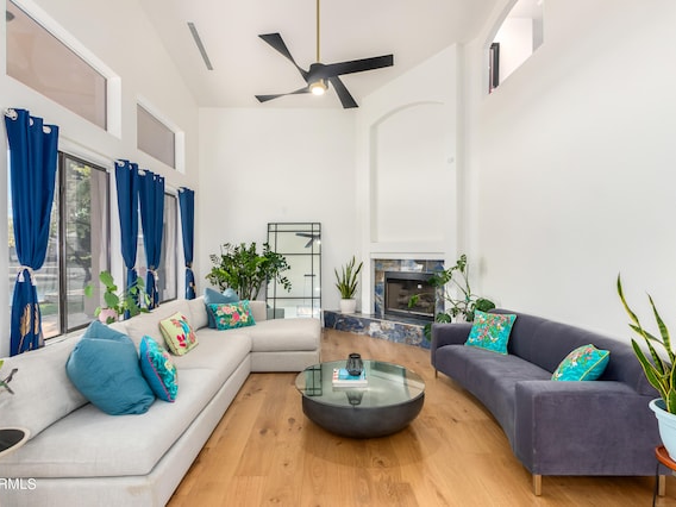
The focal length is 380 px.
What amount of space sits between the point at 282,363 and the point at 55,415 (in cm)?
241

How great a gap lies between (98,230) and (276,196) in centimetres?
352

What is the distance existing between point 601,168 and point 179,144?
5.67 metres

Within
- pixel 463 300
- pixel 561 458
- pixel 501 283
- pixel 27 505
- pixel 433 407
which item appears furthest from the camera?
pixel 463 300

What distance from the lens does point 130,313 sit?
12.6 ft

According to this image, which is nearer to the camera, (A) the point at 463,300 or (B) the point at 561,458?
(B) the point at 561,458

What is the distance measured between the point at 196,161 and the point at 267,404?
4.90 m

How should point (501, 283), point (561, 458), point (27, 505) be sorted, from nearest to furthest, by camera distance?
point (27, 505) < point (561, 458) < point (501, 283)

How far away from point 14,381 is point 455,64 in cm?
558

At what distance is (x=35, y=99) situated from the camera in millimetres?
2730

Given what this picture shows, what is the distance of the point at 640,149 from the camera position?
100 inches

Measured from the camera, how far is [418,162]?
5931 mm

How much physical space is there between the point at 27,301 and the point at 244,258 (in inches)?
146

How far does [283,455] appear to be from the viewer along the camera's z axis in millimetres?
2528

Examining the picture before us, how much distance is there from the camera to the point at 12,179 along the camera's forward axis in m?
2.52

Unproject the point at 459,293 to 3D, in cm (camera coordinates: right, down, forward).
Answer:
(167, 55, 524)

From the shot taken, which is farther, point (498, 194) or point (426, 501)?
point (498, 194)

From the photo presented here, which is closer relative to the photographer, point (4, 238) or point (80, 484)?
point (80, 484)

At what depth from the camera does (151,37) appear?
469 centimetres

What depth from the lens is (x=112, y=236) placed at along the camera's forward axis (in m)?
4.00

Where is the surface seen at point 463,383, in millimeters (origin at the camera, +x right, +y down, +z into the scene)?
(1122, 1166, 3421)

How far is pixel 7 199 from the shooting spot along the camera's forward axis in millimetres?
2546

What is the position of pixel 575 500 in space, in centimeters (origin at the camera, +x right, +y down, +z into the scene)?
(131, 137, 212)
